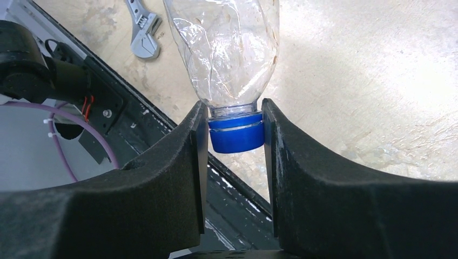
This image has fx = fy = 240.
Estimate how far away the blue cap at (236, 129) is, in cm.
12.3
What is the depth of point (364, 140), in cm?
27.4
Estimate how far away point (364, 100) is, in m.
0.288
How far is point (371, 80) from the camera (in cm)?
29.2
